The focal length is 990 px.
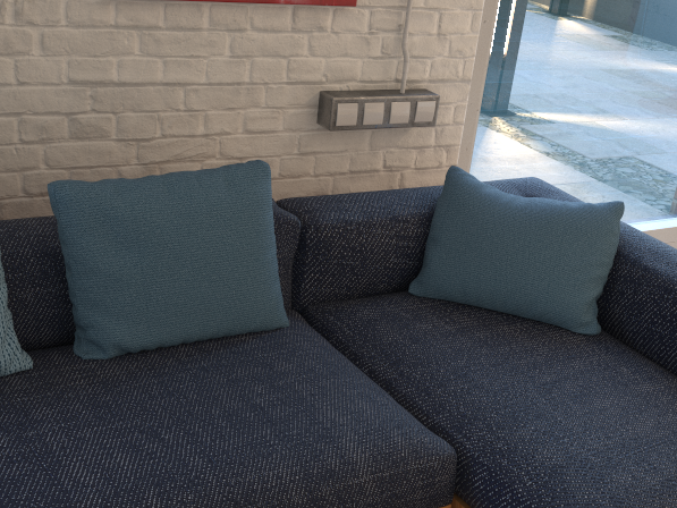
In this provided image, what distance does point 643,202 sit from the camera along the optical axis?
425 centimetres

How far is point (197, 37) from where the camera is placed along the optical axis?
2.84 meters

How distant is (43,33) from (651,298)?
1730 mm

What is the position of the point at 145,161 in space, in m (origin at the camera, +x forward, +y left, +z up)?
(2.89, 0.54, 0.25)

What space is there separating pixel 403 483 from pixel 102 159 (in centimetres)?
131

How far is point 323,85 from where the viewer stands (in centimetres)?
310

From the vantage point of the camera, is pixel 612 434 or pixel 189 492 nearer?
pixel 189 492

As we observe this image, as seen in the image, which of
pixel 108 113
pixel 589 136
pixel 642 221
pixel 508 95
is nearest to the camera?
pixel 108 113

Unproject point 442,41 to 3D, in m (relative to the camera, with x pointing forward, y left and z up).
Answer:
(3.27, -0.34, 0.67)

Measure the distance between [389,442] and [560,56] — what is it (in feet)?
6.68

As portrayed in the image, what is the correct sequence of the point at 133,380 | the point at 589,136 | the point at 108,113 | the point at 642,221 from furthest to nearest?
the point at 642,221, the point at 589,136, the point at 108,113, the point at 133,380

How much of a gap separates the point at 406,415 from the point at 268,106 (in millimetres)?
1167

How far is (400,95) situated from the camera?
317 centimetres

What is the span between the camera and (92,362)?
230cm

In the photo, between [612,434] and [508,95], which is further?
[508,95]

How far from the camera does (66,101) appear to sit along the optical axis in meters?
2.72

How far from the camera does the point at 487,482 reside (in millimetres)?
2134

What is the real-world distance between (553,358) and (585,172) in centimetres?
160

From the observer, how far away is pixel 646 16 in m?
3.83

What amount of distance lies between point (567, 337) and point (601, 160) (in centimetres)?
150

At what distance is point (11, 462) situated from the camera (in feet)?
6.27

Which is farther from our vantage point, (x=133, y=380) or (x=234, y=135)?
(x=234, y=135)

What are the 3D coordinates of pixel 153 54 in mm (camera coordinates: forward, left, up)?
(2793, 493, 526)
